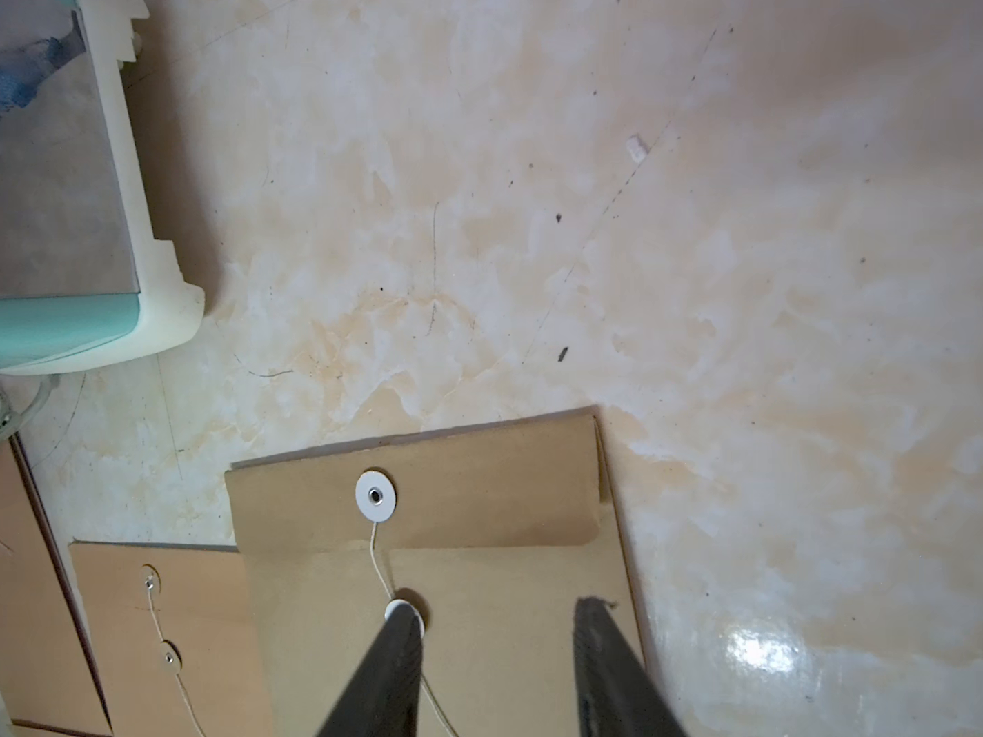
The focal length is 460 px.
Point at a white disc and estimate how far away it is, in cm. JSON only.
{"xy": [374, 491], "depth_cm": 24.1}
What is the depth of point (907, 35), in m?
0.134
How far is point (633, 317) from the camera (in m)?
0.176
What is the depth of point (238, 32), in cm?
23.6
